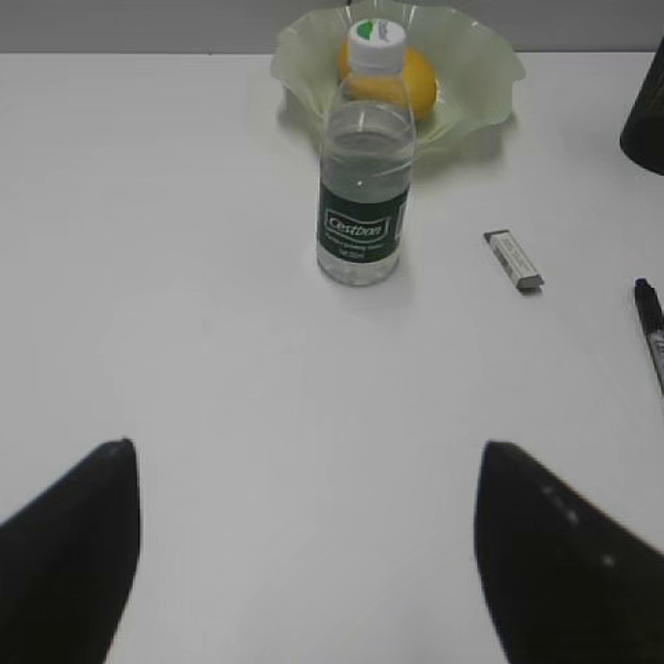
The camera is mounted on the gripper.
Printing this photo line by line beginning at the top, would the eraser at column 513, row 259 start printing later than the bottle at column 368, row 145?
Yes
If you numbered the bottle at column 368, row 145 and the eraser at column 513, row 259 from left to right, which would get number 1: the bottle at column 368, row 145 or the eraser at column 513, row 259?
The bottle
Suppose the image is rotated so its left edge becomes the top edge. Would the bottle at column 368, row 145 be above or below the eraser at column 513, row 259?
Above
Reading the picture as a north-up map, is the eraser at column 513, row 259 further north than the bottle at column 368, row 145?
No
